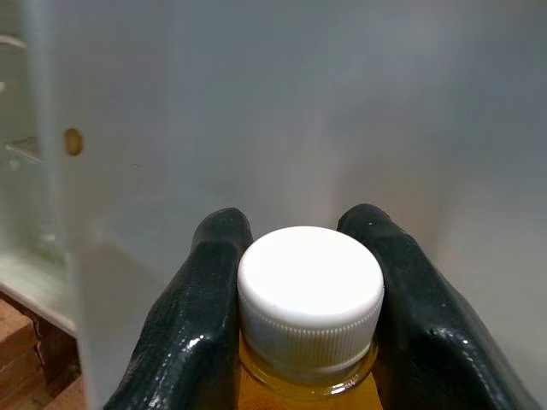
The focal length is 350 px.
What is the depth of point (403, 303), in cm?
6.0
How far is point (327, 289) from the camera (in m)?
0.061
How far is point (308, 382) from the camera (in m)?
0.063
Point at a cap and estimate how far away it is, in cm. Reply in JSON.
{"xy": [310, 284], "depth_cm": 6.2}
